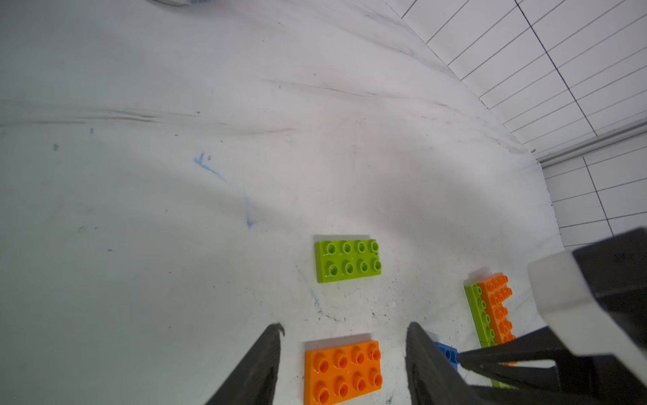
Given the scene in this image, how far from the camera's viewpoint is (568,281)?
0.096 metres

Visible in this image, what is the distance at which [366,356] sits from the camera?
181mm

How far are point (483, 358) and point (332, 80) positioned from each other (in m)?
0.283

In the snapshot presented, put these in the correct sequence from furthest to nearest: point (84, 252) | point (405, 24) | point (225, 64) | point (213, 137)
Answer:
point (405, 24) → point (225, 64) → point (213, 137) → point (84, 252)

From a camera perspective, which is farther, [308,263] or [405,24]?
[405,24]

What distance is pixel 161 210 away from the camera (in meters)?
0.139

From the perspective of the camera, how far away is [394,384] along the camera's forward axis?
0.657 feet

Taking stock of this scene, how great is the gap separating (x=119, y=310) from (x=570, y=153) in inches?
39.72

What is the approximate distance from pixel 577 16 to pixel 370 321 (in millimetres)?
639

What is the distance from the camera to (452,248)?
309 mm

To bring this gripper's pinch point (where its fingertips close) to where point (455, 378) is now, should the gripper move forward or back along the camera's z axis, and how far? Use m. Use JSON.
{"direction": "back", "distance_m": 0.030}

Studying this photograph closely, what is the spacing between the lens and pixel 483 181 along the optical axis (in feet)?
1.426

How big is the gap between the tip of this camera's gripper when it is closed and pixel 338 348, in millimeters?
91

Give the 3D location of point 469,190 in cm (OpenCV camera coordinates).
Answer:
(23.6, -2.0, 38.8)

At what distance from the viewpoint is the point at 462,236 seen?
13.19 inches

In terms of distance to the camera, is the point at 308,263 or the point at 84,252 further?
the point at 308,263

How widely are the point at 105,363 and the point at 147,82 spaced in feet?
0.513

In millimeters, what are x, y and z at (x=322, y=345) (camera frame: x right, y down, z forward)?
(-7, 102, 173)

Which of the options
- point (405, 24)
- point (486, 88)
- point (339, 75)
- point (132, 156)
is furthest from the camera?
point (486, 88)

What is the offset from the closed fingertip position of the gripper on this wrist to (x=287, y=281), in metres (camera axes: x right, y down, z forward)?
(-0.033, 0.005, 0.076)

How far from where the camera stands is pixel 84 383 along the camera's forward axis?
0.343 feet

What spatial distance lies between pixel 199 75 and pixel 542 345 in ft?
0.986

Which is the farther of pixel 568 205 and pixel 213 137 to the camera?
pixel 568 205

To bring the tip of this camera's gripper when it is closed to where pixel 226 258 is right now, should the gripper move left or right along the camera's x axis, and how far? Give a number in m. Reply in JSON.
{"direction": "left", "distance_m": 0.070}

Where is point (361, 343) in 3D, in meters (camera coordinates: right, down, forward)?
(0.025, 0.107, 0.185)

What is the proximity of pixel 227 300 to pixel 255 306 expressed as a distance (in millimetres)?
18

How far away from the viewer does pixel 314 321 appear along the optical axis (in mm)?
175
